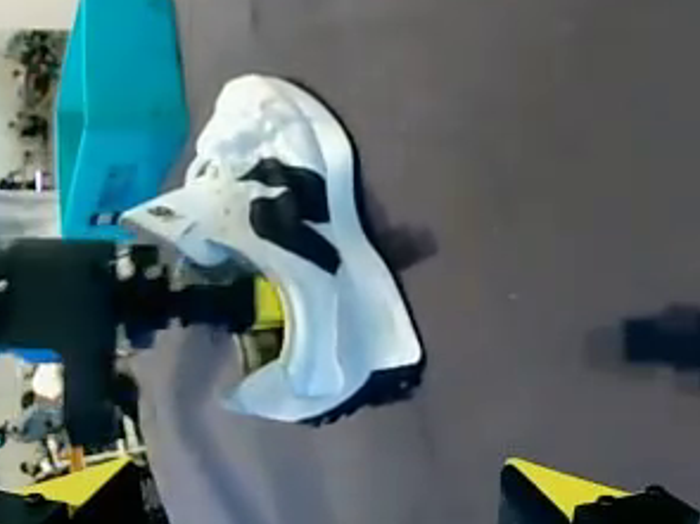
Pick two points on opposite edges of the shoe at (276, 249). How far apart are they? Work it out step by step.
True size ≈ 23.9 cm
Endpoints: (204, 126), (367, 404)
Size in the image = √((367 - 204)² + (404 - 126)²) = 322 px
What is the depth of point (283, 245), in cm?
30.9
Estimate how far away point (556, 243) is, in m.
0.232
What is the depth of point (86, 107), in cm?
54.4
